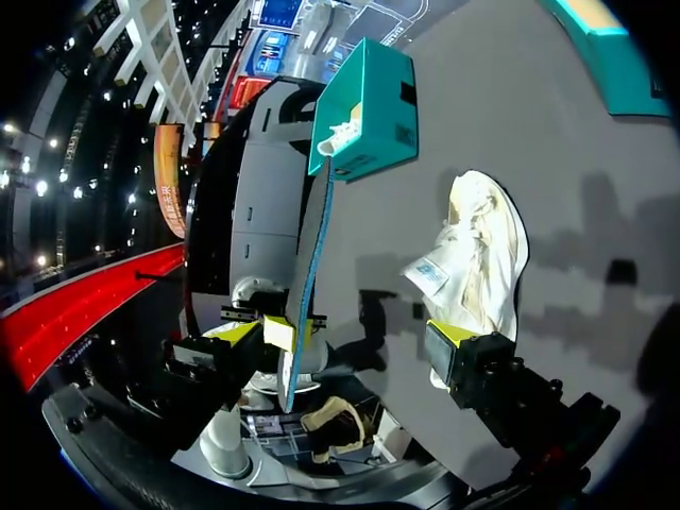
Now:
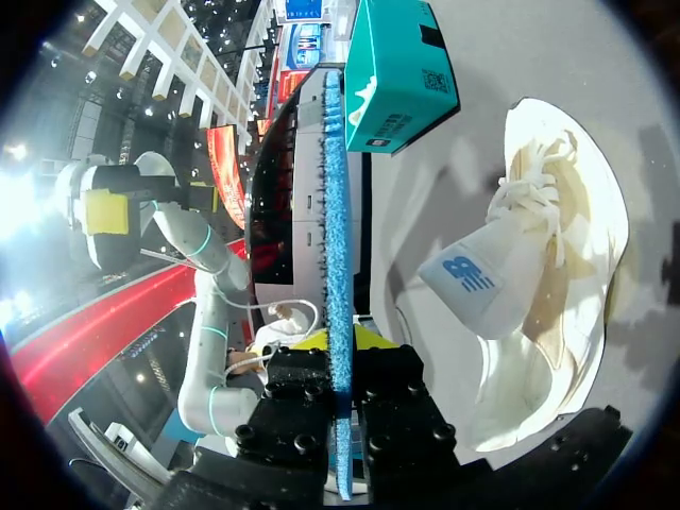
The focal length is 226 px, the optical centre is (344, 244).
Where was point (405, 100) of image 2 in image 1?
[377, 147]
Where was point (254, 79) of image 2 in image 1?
[210, 79]
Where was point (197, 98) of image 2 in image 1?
[154, 90]
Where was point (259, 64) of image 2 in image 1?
[219, 64]
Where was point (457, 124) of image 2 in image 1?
[413, 170]
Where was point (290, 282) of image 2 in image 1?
[226, 293]
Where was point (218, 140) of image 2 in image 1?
[165, 139]
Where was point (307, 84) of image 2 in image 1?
[265, 96]
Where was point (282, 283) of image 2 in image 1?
[216, 293]
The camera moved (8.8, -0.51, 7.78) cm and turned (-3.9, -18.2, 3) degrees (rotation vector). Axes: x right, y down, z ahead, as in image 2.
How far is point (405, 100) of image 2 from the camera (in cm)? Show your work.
Match in image 1: (377, 147)
Lens distortion: too large to triangulate
Estimated depth ≈ 29.4 cm
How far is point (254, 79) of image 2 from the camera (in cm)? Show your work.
Match in image 1: (210, 79)
Lens distortion: too large to triangulate
Estimated depth ≈ 549.5 cm
